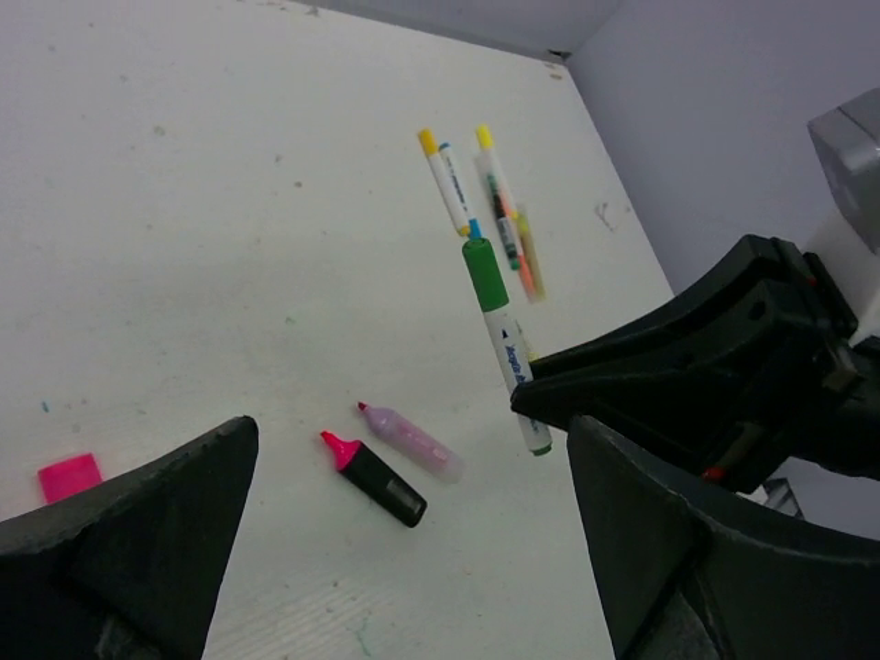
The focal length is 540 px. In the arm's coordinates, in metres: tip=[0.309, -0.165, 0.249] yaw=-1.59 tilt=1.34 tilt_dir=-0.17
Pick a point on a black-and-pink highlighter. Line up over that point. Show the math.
Black-and-pink highlighter: pixel (359, 464)
Where the gripper would land: (214, 514)
Gap right in the picture ≈ 0.087 m
Gap up in the picture ≈ 0.040 m
Picture right, in the arm's axes = (cos(yaw), sin(yaw)) = (cos(-1.59), sin(-1.59)) = (-0.019, -1.000)
Picture up, in the arm's axes = (-sin(yaw), cos(yaw)) = (1.000, -0.019)
Move = gap right * picture right + gap up * picture up = 0.087 * (-0.019, -1.000) + 0.040 * (1.000, -0.019) = (0.038, -0.088) m
Target = tip + move = (0.309, -0.165) + (0.038, -0.088) = (0.347, -0.253) m
Distance to move = sqrt(0.038^2 + (-0.088)^2) = 0.096 m
Lined up before the move (within 0.02 m)? 0.096 >= 0.02, so no
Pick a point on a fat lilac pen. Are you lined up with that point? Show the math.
Fat lilac pen: pixel (389, 425)
Where the gripper would land: (214, 514)
Gap right in the picture ≈ 0.111 m
Gap up in the picture ≈ 0.071 m
Picture right, in the arm's axes = (cos(yaw), sin(yaw)) = (cos(-1.59), sin(-1.59)) = (-0.019, -1.000)
Picture up, in the arm's axes = (-sin(yaw), cos(yaw)) = (1.000, -0.019)
Move = gap right * picture right + gap up * picture up = 0.111 * (-0.019, -1.000) + 0.071 * (1.000, -0.019) = (0.069, -0.112) m
Target = tip + move = (0.309, -0.165) + (0.069, -0.112) = (0.378, -0.277) m
Distance to move = sqrt(0.069^2 + (-0.112)^2) = 0.132 m
Lined up (within 0.02 m)? 0.132 >= 0.02, so no
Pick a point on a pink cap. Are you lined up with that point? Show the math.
Pink cap: pixel (74, 475)
Where the gripper would land: (214, 514)
Gap right in the picture ≈ -0.077 m
Gap up in the picture ≈ 0.014 m
Picture right, in the arm's axes = (cos(yaw), sin(yaw)) = (cos(-1.59), sin(-1.59)) = (-0.019, -1.000)
Picture up, in the arm's axes = (-sin(yaw), cos(yaw)) = (1.000, -0.019)
Move = gap right * picture right + gap up * picture up = -0.077 * (-0.019, -1.000) + 0.014 * (1.000, -0.019) = (0.015, 0.077) m
Target = tip + move = (0.309, -0.165) + (0.015, 0.077) = (0.324, -0.088) m
Distance to move = sqrt(0.015^2 + 0.077^2) = 0.078 m
Lined up (within 0.02 m)? 0.078 >= 0.02, so no
